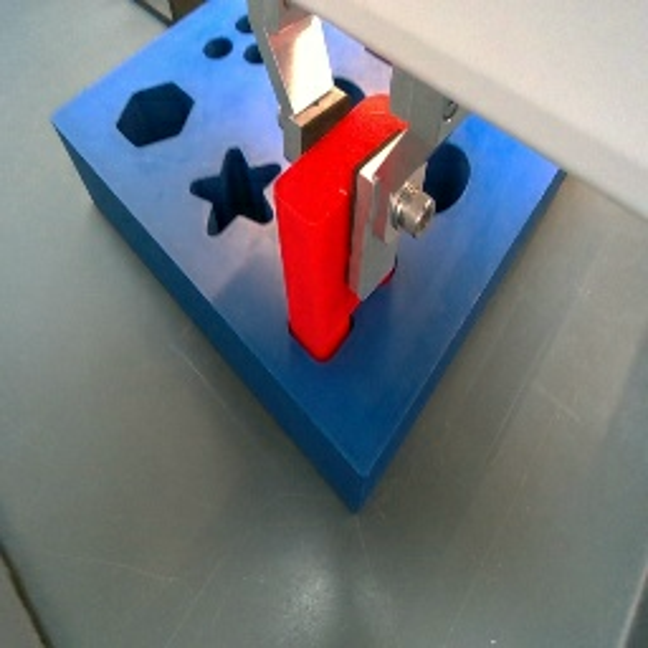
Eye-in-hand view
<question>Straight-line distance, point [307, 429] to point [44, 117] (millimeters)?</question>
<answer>roughly 292 mm</answer>
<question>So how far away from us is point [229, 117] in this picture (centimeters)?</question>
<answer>roughly 22.5 cm</answer>
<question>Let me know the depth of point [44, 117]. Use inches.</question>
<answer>roughly 12.0 in</answer>
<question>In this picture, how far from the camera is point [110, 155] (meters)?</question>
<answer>roughly 0.214 m</answer>
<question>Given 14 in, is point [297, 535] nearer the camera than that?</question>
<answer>yes</answer>
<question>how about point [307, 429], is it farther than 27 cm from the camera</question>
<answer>no</answer>
